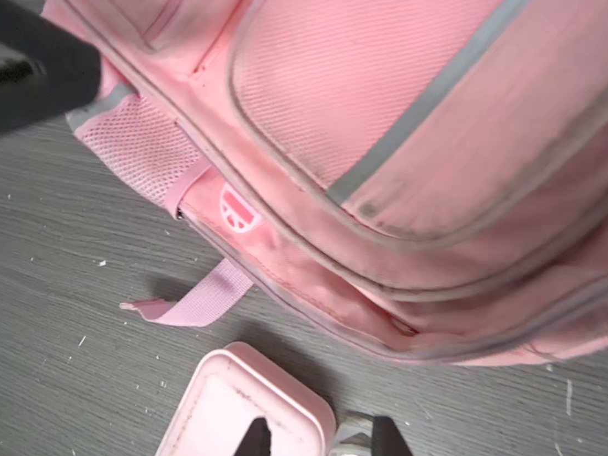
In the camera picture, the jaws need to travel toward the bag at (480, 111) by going up.
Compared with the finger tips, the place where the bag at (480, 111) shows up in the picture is higher.
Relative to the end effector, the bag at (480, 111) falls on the right.
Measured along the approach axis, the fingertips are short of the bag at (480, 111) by 9.1 centimeters.
